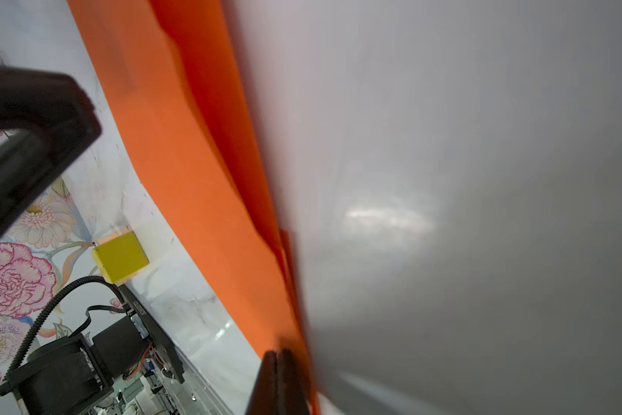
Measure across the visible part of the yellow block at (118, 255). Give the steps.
Real span: about 3.2 cm
Opposite edges: (111, 239), (130, 278)
Apparent span = sqrt((130 - 111)^2 + (278 - 239)^2) = 43 px
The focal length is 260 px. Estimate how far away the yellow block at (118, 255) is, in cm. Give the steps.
Distance from the camera = focal length * real span / apparent span = 260 * 3.2 / 43 = 19.3 cm
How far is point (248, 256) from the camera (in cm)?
7.9
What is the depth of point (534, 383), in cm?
4.0
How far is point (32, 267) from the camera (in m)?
0.527
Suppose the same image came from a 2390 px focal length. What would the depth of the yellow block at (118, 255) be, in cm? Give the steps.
Distance from the camera = focal length * real span / apparent span = 2390 * 3.2 / 43 = 177.9 cm
